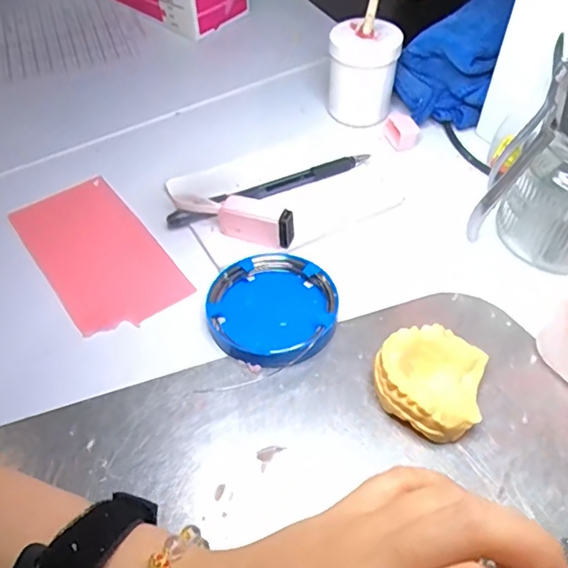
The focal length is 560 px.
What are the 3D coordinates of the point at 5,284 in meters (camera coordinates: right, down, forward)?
(-0.289, 0.000, 0.571)

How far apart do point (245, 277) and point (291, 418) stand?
104mm

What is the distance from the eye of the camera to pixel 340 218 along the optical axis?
40.1cm

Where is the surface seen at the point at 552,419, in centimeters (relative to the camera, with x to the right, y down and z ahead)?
(14.4, 7.3, 29.7)

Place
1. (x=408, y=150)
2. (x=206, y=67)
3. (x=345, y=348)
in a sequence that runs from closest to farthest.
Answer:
1. (x=345, y=348)
2. (x=408, y=150)
3. (x=206, y=67)

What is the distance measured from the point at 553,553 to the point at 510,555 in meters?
0.01

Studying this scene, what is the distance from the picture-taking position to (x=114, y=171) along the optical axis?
496 mm

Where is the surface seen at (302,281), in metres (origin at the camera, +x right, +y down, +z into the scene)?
(0.012, -0.001, 0.365)

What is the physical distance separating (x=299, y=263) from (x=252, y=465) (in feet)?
0.44

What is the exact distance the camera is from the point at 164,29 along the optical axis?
0.59 m

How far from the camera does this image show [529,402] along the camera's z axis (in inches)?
11.94

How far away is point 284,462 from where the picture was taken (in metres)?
0.28

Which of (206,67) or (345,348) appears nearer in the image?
(345,348)

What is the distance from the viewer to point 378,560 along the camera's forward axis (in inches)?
6.40

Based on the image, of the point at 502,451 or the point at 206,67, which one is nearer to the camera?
the point at 502,451

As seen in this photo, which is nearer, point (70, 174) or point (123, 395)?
point (123, 395)

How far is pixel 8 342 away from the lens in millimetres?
628

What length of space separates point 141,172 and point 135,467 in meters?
0.31

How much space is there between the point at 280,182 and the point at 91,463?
0.24m

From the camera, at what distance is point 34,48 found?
592 millimetres

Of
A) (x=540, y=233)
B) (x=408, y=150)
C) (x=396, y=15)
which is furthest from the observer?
(x=396, y=15)

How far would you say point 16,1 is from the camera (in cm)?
68.9

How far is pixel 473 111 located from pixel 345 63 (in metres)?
0.11
